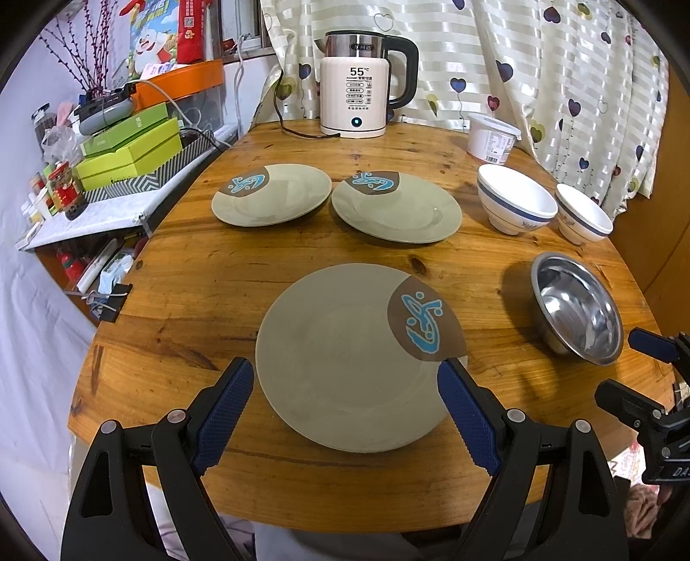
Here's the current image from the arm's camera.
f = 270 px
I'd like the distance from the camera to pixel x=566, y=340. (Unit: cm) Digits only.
14.4
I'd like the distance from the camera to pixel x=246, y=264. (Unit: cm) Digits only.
24.6
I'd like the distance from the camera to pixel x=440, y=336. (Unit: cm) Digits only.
18.5
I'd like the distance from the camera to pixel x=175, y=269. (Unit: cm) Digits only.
24.3
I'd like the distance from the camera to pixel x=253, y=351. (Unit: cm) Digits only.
18.9
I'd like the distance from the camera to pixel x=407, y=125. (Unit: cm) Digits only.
57.3
